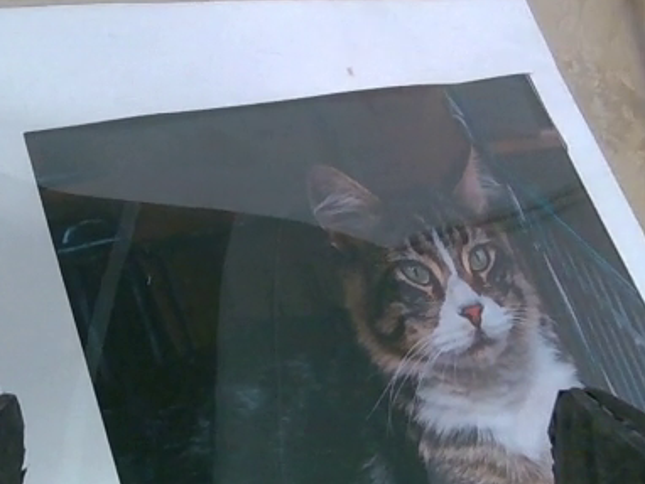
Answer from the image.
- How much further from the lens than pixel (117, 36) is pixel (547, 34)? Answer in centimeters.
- about 13.3 cm
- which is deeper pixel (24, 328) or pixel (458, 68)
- pixel (458, 68)
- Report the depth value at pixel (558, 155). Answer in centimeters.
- about 33.5 cm
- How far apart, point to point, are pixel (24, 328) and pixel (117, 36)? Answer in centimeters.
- about 11.4 cm
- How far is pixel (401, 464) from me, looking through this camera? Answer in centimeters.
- about 23.3 cm
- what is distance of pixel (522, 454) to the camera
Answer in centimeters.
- about 25.9 cm
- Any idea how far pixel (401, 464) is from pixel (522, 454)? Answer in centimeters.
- about 5.5 cm
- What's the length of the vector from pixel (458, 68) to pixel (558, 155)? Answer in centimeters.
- about 6.7 cm
